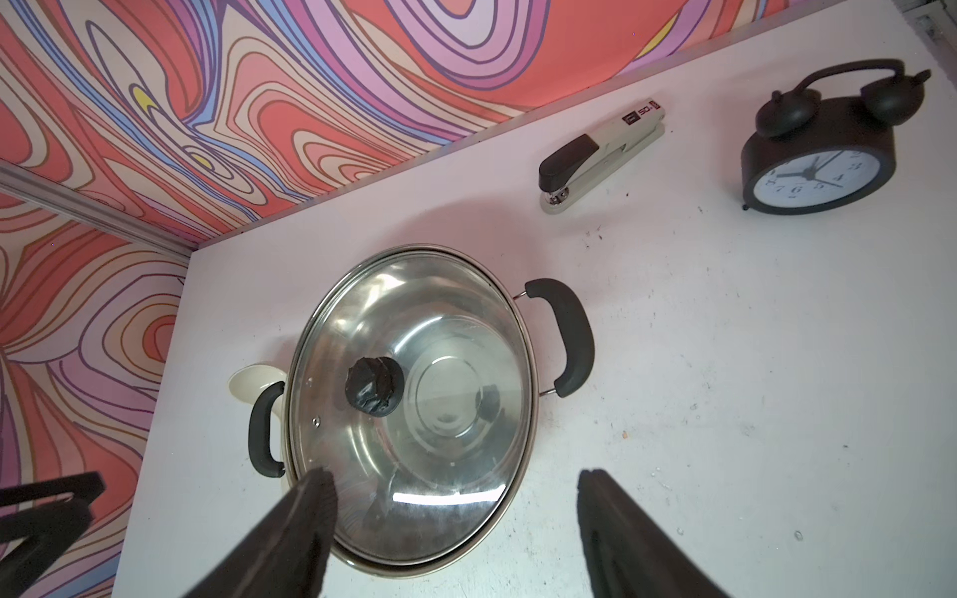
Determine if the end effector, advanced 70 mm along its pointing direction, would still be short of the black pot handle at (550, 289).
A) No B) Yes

B

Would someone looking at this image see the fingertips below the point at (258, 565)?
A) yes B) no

B

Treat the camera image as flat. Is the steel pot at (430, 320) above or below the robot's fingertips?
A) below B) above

B

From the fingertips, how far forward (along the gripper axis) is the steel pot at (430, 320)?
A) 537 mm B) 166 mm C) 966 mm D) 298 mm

D

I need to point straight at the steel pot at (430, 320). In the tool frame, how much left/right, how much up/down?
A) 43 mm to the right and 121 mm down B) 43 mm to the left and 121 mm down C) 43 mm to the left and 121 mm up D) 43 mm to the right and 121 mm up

B

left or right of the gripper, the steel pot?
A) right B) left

B

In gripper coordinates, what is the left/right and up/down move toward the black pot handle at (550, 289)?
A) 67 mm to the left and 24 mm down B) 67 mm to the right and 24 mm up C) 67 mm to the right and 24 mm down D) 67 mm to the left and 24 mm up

C

